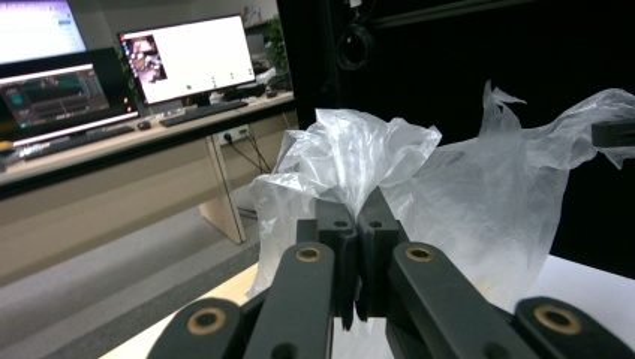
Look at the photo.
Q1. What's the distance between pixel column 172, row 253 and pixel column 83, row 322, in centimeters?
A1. Roughly 55.4 centimeters in a straight line.

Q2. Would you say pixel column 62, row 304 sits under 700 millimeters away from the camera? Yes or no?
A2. no

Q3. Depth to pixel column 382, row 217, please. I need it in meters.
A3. About 0.087 meters from the camera.

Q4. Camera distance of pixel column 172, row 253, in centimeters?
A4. Estimated at 197.6 centimeters.

